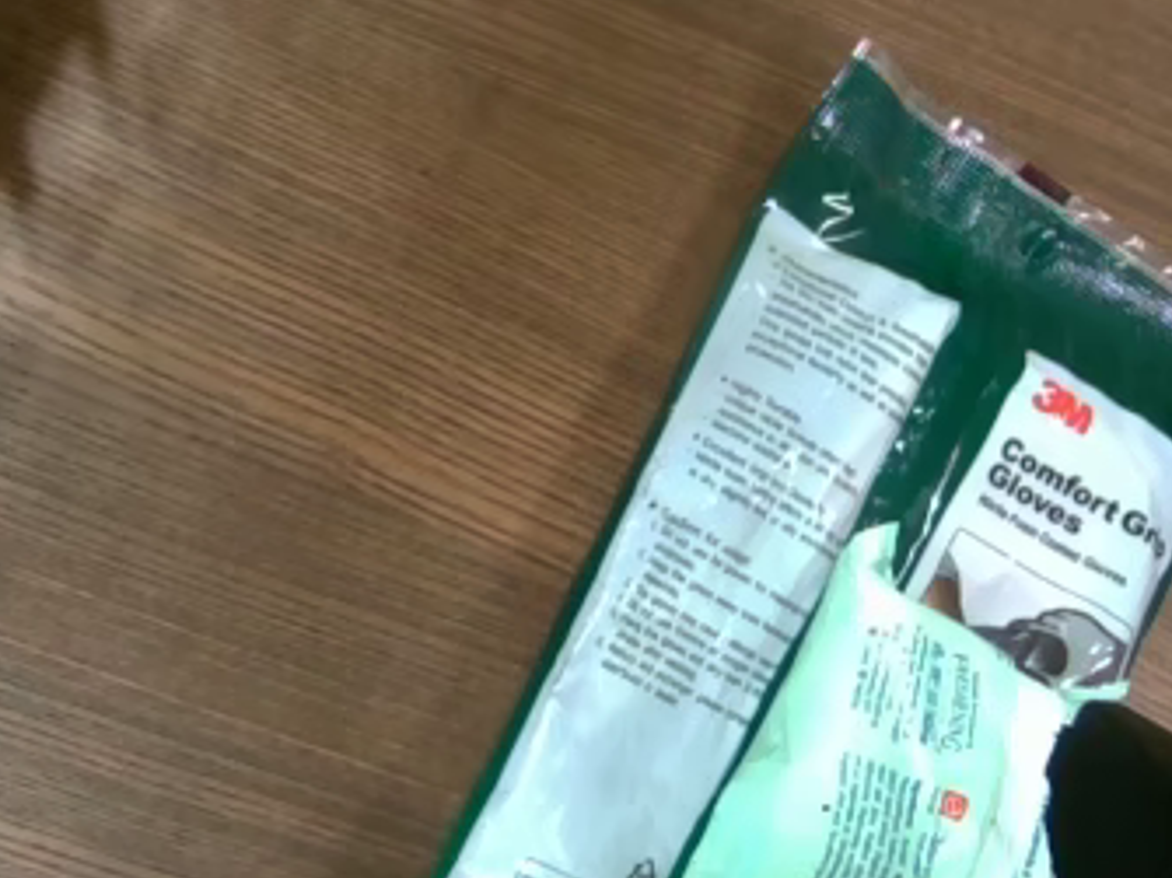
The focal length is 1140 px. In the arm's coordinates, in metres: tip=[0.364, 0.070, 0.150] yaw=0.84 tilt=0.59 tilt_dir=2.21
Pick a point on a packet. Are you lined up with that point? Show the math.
Packet: at (935, 285)
Spot straight below the gripper: (359, 612)
Offset right in the picture ≈ 0.135 m
Offset up in the picture ≈ 0.077 m
Picture right, in the arm's axes = (cos(yaw), sin(yaw)) = (cos(0.84), sin(0.84)) = (0.667, 0.745)
Picture up, in the arm's axes = (-sin(yaw), cos(yaw)) = (-0.745, 0.667)
Move = offset right × picture right + offset up × picture up = 0.135 × (0.667, 0.745) + 0.077 × (-0.745, 0.667) = (0.033, 0.152) m
Target = tip + move = (0.364, 0.070) + (0.033, 0.152) = (0.397, 0.222) m
Length of the move = √(0.033² + 0.152²) = 0.156 m
Lined up (within 0.02 m)? 0.156 ≥ 0.02, so no
